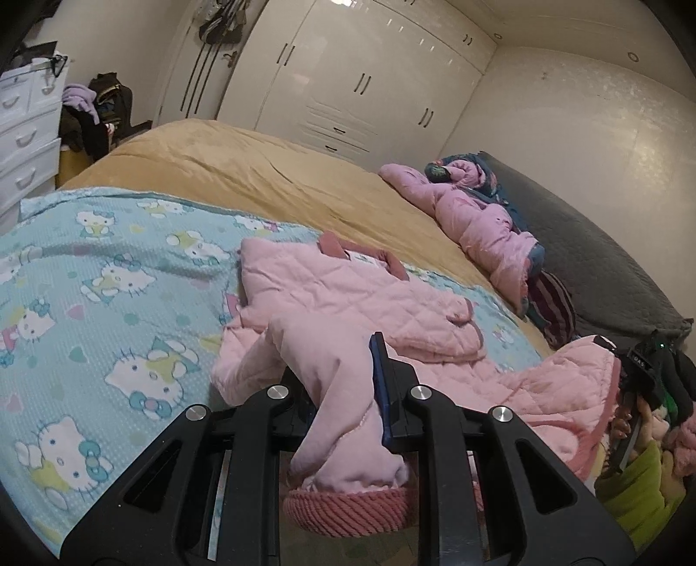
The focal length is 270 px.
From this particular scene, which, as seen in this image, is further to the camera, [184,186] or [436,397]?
[184,186]

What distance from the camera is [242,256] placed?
0.431 meters

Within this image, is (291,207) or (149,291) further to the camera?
(291,207)

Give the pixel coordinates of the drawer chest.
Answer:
(26, 139)

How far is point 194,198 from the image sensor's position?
0.558m

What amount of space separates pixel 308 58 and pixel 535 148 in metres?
2.176

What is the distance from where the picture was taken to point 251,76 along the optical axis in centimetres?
183.5

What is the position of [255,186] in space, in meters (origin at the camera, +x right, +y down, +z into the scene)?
(-0.279, -0.277, 0.748)

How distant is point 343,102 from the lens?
87.93 inches

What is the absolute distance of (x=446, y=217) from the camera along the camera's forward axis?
1.358 m

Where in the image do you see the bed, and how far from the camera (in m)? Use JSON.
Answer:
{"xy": [243, 165], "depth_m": 0.874}

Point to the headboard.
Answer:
(600, 252)

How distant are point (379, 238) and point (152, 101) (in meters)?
3.231

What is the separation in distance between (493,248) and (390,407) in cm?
116.8

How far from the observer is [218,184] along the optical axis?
2.200ft

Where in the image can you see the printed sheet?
[108, 278]

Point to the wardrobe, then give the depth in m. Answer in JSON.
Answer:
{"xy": [356, 78], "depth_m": 2.084}

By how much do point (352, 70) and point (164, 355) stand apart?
274.5cm

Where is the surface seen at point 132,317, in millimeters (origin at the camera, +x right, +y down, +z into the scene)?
(-288, 53, 271)

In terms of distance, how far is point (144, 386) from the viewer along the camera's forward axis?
0.218m

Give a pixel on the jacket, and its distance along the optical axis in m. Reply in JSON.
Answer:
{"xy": [339, 296], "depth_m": 0.413}

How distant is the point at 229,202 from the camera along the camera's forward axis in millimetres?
616

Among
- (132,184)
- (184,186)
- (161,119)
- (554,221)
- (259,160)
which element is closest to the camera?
(132,184)
